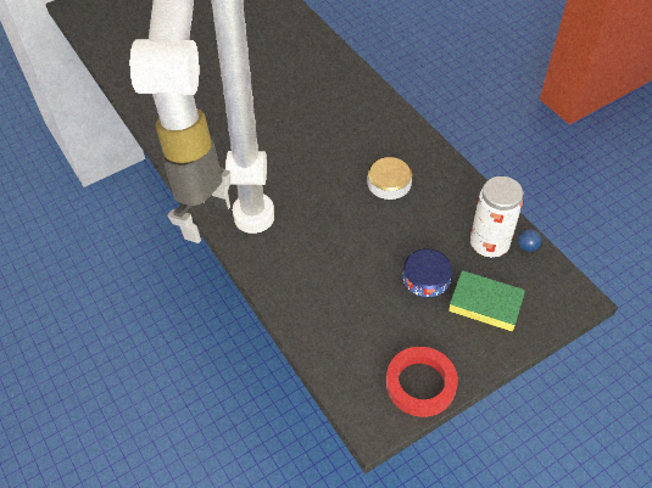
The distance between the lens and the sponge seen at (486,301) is 1.3 meters.
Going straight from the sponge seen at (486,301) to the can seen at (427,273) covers 0.1 meters.
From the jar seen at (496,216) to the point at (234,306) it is 1.0 meters.
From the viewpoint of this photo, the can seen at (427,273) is 1.4 meters away.
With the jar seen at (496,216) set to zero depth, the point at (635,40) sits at 1.0 meters.
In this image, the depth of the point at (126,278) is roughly 2.2 meters.
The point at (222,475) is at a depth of 1.8 meters.
